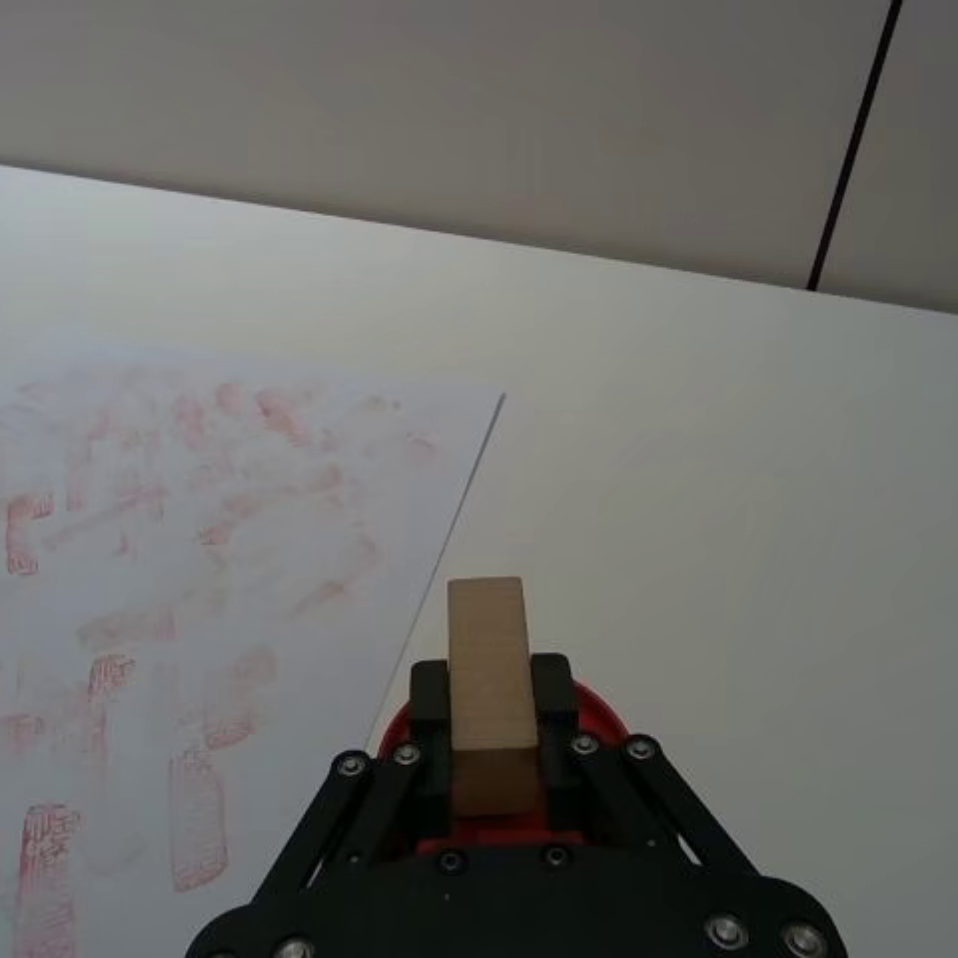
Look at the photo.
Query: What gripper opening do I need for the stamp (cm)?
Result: 1.7
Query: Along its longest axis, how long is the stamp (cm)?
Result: 4.9
